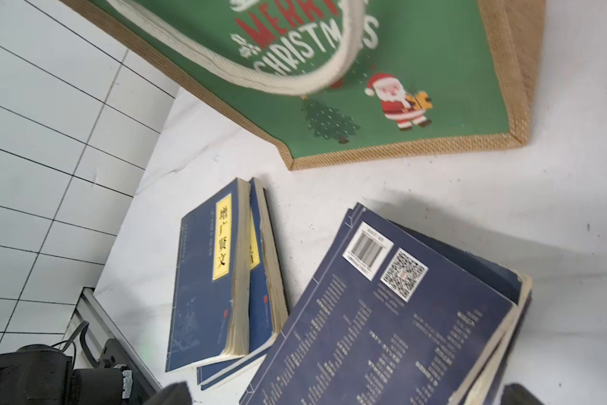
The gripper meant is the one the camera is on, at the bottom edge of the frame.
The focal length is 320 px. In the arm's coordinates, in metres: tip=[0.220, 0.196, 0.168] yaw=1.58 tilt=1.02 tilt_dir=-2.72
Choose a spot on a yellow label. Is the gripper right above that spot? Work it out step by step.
Yellow label: pixel (223, 207)
Going straight down, the gripper lands at: (445, 390)
Error right in the picture ~ -0.248 m
Error up in the picture ~ 0.174 m
Picture right, in the arm's axes = (cos(yaw), sin(yaw)) = (cos(1.58), sin(1.58)) = (-0.009, 1.000)
Picture up, in the arm's axes = (-sin(yaw), cos(yaw)) = (-1.000, -0.009)
Move = error right * picture right + error up * picture up = -0.248 * (-0.009, 1.000) + 0.174 * (-1.000, -0.009) = (-0.172, -0.250) m
Goal = tip + move = (0.220, 0.196) + (-0.172, -0.250) = (0.048, -0.054) m
Distance to move = sqrt((-0.172)**2 + (-0.250)**2) = 0.303 m
Lined up (within 0.02 m)? 0.303 >= 0.02, so no
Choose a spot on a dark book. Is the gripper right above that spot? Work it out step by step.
Dark book: pixel (210, 315)
Going straight down, the gripper lands at: (445, 390)
Error right in the picture ~ -0.243 m
Error up in the picture ~ 0.057 m
Picture right, in the arm's axes = (cos(yaw), sin(yaw)) = (cos(1.58), sin(1.58)) = (-0.009, 1.000)
Picture up, in the arm's axes = (-sin(yaw), cos(yaw)) = (-1.000, -0.009)
Move = error right * picture right + error up * picture up = -0.243 * (-0.009, 1.000) + 0.057 * (-1.000, -0.009) = (-0.055, -0.244) m
Goal = tip + move = (0.220, 0.196) + (-0.055, -0.244) = (0.165, -0.048) m
Distance to move = sqrt((-0.055)**2 + (-0.244)**2) = 0.250 m
Lined up (within 0.02 m)? 0.250 >= 0.02, so no
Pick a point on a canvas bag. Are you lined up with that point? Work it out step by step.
Canvas bag: pixel (239, 12)
Going straight down, the gripper lands at: (445, 390)
Error right in the picture ~ -0.071 m
Error up in the picture ~ 0.201 m
Picture right, in the arm's axes = (cos(yaw), sin(yaw)) = (cos(1.58), sin(1.58)) = (-0.009, 1.000)
Picture up, in the arm's axes = (-sin(yaw), cos(yaw)) = (-1.000, -0.009)
Move = error right * picture right + error up * picture up = -0.071 * (-0.009, 1.000) + 0.201 * (-1.000, -0.009) = (-0.200, -0.073) m
Goal = tip + move = (0.220, 0.196) + (-0.200, -0.073) = (0.020, 0.123) m
Distance to move = sqrt((-0.200)**2 + (-0.073)**2) = 0.213 m
Lined up (within 0.02 m)? 0.213 >= 0.02, so no
